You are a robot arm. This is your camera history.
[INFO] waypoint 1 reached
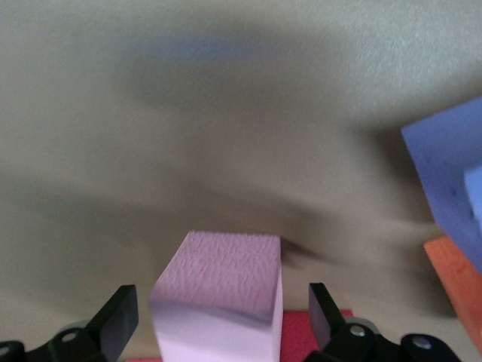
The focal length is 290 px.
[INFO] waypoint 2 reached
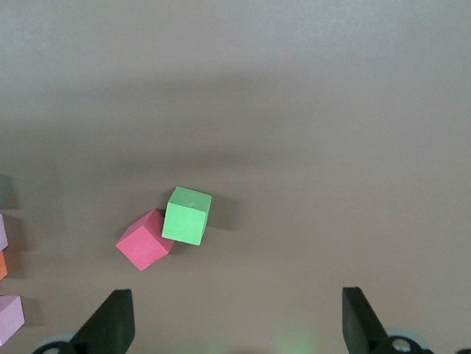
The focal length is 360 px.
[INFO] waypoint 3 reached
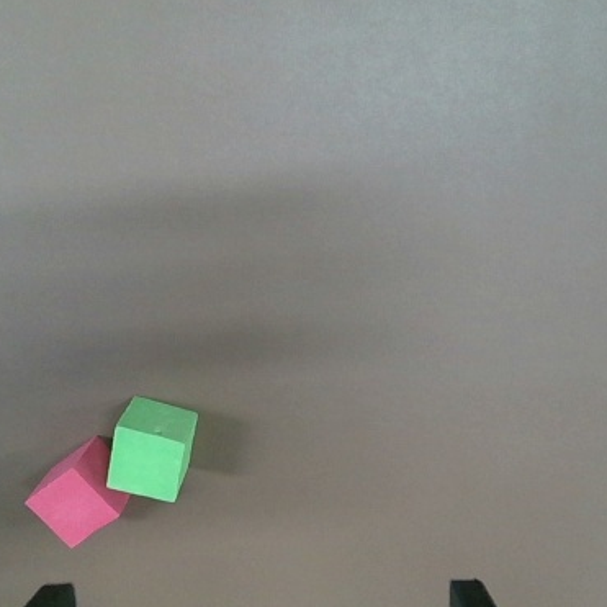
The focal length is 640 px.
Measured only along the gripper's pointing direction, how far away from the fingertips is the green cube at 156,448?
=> For the fingertips to be even with the green cube at 156,448, the arm must advance 35.3 cm.
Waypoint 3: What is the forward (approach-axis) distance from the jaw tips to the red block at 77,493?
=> The red block at 77,493 lies ahead of the gripper tips, along the gripper axis, by 36.6 cm.
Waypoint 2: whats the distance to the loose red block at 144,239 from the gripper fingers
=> From the fingertips, the distance to the loose red block at 144,239 comes to 41.7 cm.
